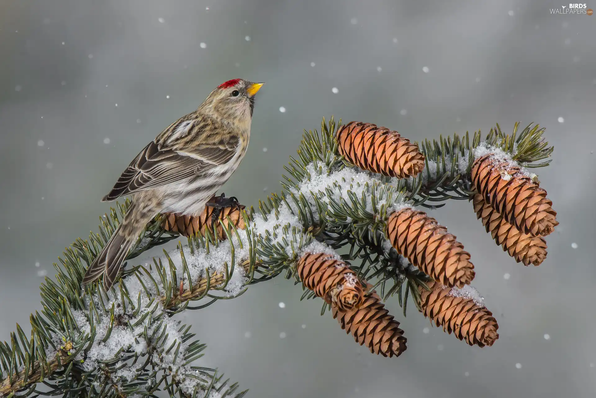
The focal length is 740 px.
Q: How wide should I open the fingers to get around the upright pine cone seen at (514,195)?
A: 0.8 in.
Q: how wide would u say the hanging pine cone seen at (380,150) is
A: 0.8 in.
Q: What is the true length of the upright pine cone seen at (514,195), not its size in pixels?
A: 1.8 in.
